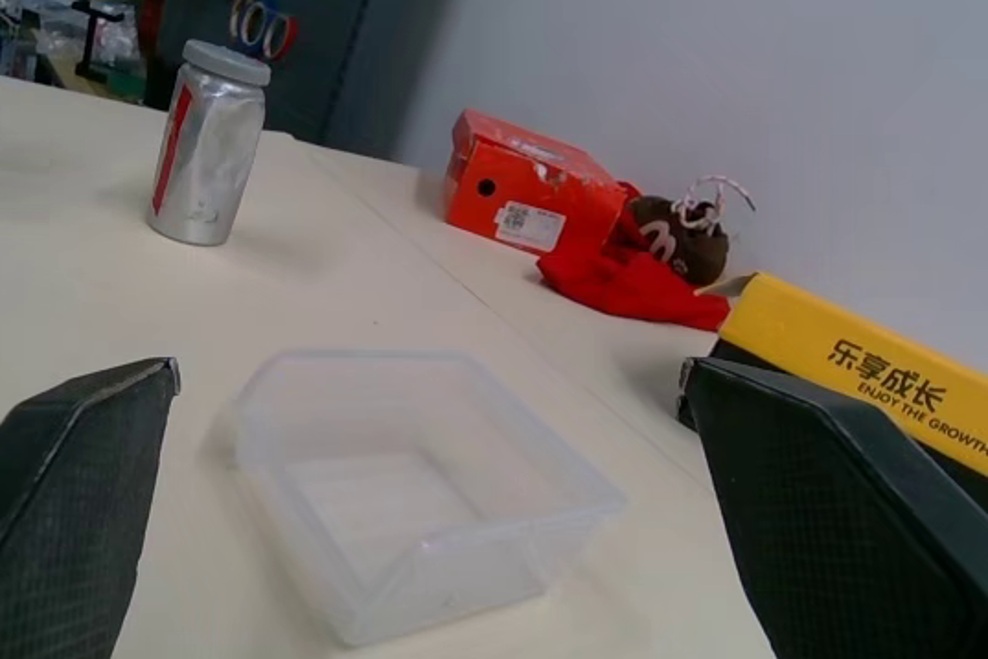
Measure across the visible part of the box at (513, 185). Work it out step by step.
Real size ~ 16.9 cm
Edge pixels: (452, 163), (615, 222)
Size in the image = sqrt((615 - 452)**2 + (222 - 163)**2) = 173 px
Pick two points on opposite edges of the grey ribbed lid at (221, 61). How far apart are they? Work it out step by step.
Real size ~ 5.0 cm
Edge pixels: (184, 49), (269, 77)
Size in the image = sqrt((269 - 184)**2 + (77 - 49)**2) = 89 px
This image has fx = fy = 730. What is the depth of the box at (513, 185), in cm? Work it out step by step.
Depth = focal length * real size / size in the image = 730 * 16.9 / 173 = 71.3 cm
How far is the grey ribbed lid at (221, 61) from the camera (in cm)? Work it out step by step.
Depth = focal length * real size / size in the image = 730 * 5.0 / 89 = 41.0 cm
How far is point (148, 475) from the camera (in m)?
0.090
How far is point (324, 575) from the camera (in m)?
0.220
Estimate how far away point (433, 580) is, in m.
0.217
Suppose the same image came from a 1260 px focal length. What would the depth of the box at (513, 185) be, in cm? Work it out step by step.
Depth = focal length * real size / size in the image = 1260 * 16.9 / 173 = 123.1 cm
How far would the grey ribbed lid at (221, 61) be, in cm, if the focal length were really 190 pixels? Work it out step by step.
Depth = focal length * real size / size in the image = 190 * 5.0 / 89 = 10.7 cm
